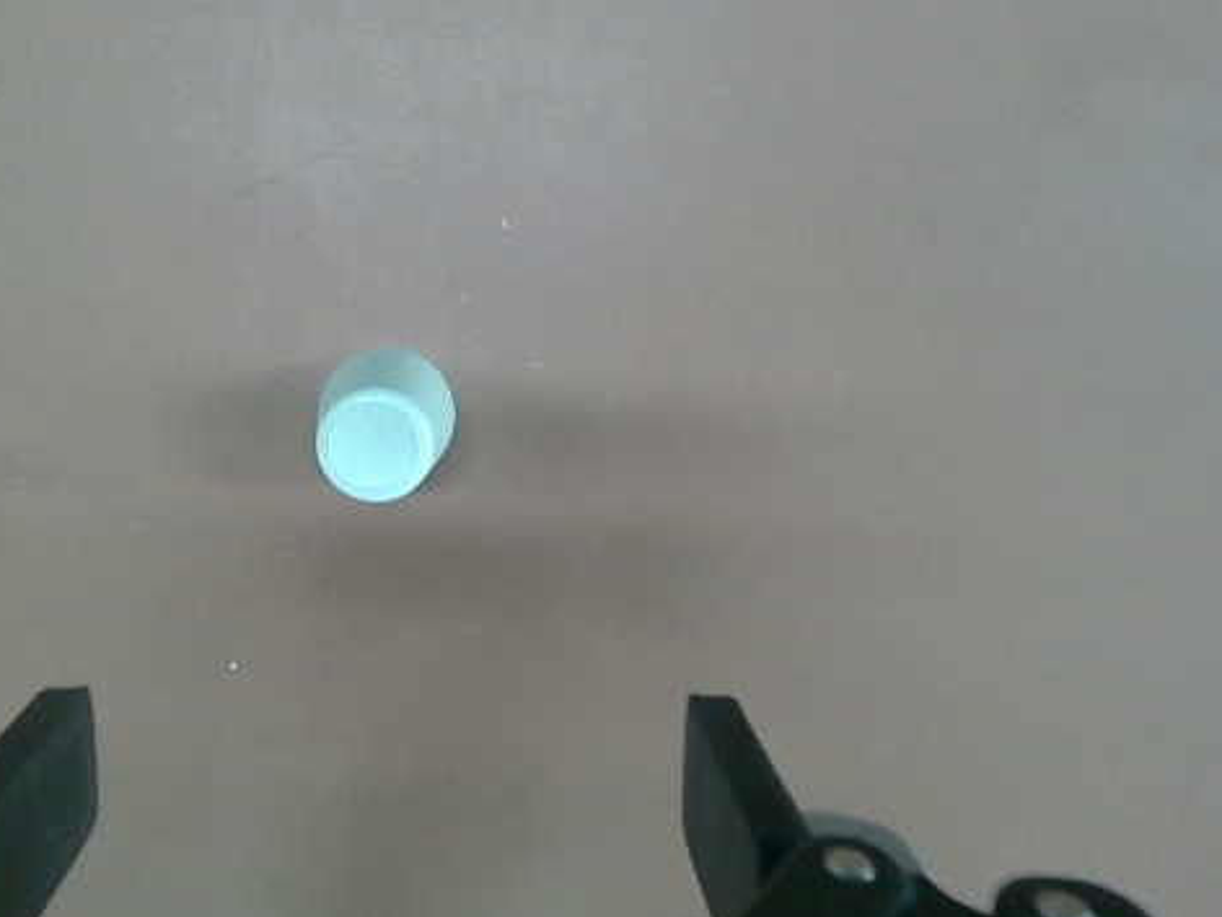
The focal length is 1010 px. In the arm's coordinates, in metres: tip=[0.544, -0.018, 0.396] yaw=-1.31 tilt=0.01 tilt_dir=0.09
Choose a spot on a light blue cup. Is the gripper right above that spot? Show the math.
Light blue cup: at (389, 402)
Where the gripper would land: (438, 395)
Offset right in the image ≈ -0.022 m
Offset up in the image ≈ 0.005 m
Image right, in the arm's axes = (cos(yaw), sin(yaw)) = (cos(-1.31), sin(-1.31)) = (0.258, -0.966)
Image up, in the arm's axes = (-sin(yaw), cos(yaw)) = (0.966, 0.258)
Move = offset right * image right + offset up * image up = -0.022 * (0.258, -0.966) + 0.005 * (0.966, 0.258) = (-0.001, 0.023) m
Target = tip + move = (0.544, -0.018) + (-0.001, 0.023) = (0.543, 0.005) m
Length of the move = sqrt((-0.001)^2 + 0.023^2) = 0.023 m
Lined up (within 0.02 m)? 0.023 >= 0.02, so no
